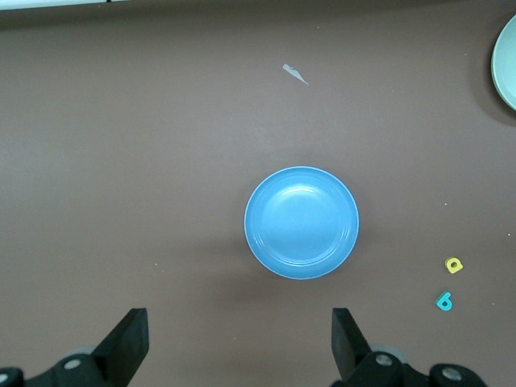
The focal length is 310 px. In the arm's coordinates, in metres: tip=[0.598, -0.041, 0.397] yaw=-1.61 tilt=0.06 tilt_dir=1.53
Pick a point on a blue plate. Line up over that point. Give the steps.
Blue plate: pixel (301, 213)
Where the gripper would land: (268, 212)
Offset right in the picture: about 0.060 m
Offset up in the picture: about -0.003 m
Picture right, in the arm's axes = (cos(yaw), sin(yaw)) = (cos(-1.61), sin(-1.61)) = (-0.039, -0.999)
Picture up, in the arm's axes = (-sin(yaw), cos(yaw)) = (0.999, -0.039)
Move = offset right * picture right + offset up * picture up = 0.060 * (-0.039, -0.999) + (-0.003) * (0.999, -0.039) = (-0.005, -0.060) m
New position = tip + move = (0.598, -0.041) + (-0.005, -0.060) = (0.593, -0.101) m
Length of the move = sqrt((-0.005)^2 + (-0.060)^2) = 0.060 m
Lined up to begin with (within 0.02 m)? 0.060 >= 0.02, so no
